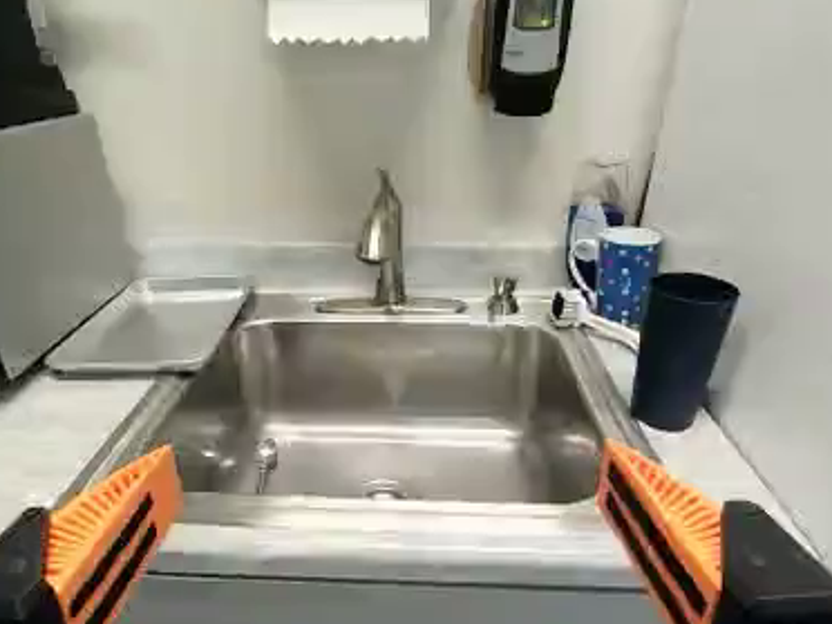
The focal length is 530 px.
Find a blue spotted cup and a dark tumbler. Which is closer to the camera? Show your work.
Blue spotted cup: pixel (627, 262), depth ≈ 80.1 cm
Dark tumbler: pixel (692, 307), depth ≈ 55.1 cm
Compare the depths: 55.1 < 80.1
Answer: dark tumbler
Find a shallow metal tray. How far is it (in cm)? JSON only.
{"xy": [166, 325], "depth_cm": 87.4}
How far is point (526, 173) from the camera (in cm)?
92.8
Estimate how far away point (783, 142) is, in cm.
53.3
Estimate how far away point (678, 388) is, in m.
0.600
